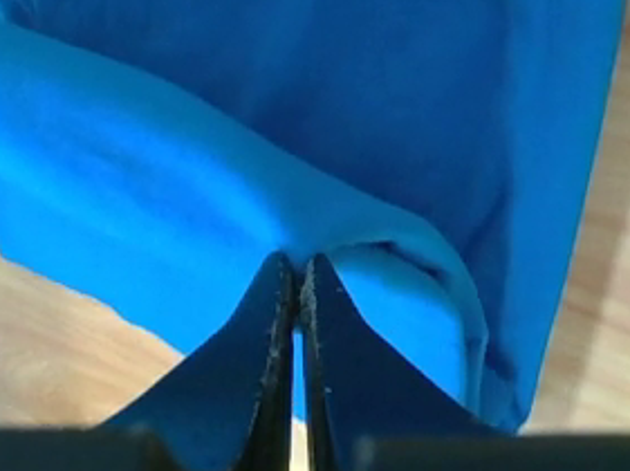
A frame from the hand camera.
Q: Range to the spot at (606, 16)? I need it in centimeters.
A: 19.9 cm.
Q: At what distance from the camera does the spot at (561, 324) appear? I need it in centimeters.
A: 26.6 cm.
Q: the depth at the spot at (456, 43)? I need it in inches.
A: 9.0 in.
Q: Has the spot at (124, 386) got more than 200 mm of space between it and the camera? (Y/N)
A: Y.
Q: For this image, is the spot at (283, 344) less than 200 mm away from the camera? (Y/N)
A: Y.
